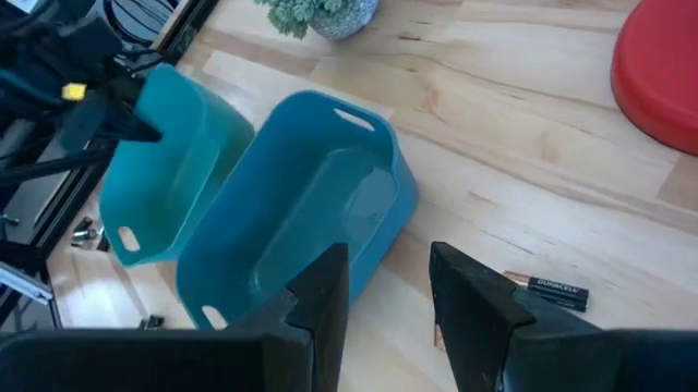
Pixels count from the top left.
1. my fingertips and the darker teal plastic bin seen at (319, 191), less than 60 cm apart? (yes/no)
Yes
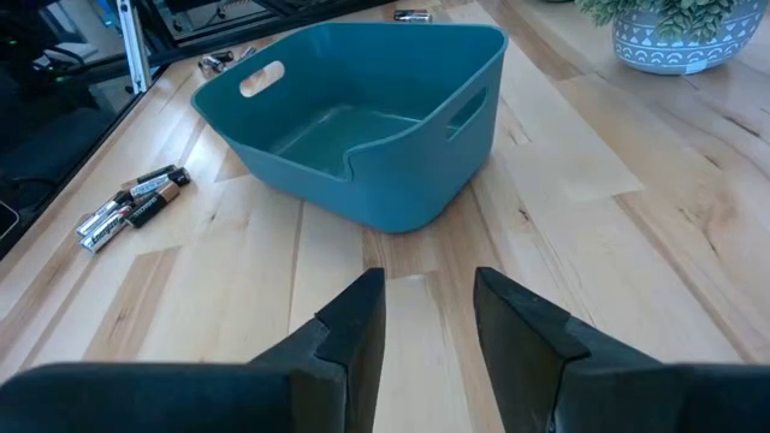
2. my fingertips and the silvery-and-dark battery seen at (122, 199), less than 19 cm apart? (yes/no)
No
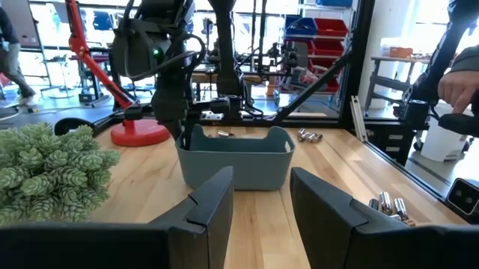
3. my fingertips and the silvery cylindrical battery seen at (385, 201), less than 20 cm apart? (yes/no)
No
